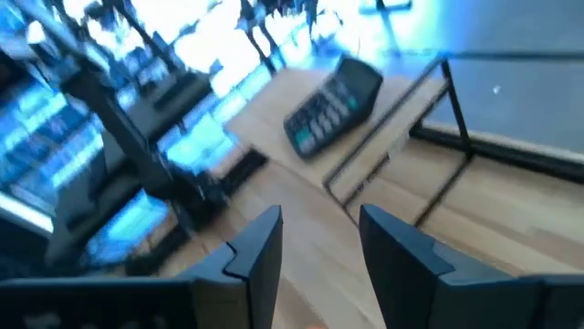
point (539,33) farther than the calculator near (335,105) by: 128 centimetres
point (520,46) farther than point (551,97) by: 32 centimetres
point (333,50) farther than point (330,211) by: 246 centimetres
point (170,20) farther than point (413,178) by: 238 centimetres
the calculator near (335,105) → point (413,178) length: 18 centimetres
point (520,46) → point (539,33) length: 12 centimetres
